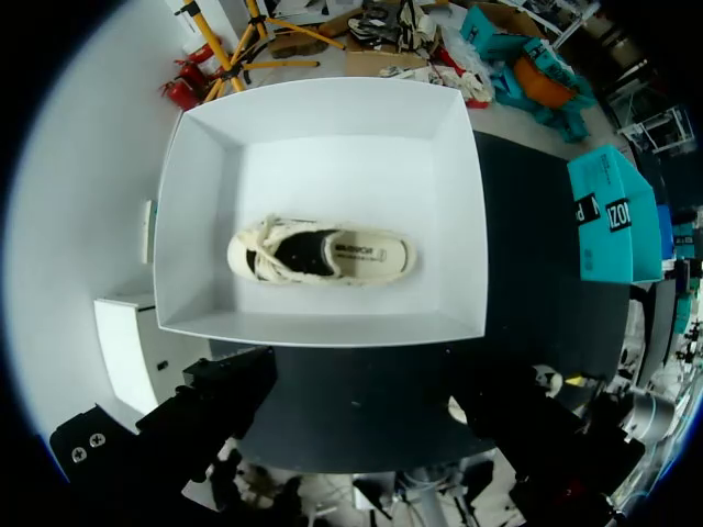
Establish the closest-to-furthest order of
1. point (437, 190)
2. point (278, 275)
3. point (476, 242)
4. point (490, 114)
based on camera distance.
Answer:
point (476, 242), point (278, 275), point (437, 190), point (490, 114)

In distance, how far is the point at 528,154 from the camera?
1.144 feet

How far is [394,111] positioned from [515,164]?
0.272 m

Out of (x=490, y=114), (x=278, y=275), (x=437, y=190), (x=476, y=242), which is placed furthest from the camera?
(x=490, y=114)

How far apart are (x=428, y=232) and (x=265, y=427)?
462 millimetres

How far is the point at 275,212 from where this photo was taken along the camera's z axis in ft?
1.124

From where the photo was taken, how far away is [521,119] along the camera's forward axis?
1.111 m

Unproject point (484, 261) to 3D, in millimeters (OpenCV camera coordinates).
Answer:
(127, -8, 209)

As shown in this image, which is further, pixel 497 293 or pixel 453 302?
pixel 497 293

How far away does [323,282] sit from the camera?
0.869ft

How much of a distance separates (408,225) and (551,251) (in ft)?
1.049

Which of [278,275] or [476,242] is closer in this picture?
[476,242]

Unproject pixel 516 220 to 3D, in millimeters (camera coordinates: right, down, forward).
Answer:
(292, -92, 349)

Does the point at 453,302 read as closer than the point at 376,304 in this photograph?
Yes

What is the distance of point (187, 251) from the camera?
270mm

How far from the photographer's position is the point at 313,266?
0.891 ft

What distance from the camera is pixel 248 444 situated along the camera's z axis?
1.134ft

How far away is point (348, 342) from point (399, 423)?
0.852 ft

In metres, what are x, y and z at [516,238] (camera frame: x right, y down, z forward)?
(0.288, -0.057, 0.349)

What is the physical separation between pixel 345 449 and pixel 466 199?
464 mm

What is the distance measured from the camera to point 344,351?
34.5 cm

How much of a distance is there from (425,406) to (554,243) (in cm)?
41.1

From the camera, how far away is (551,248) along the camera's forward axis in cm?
35.1
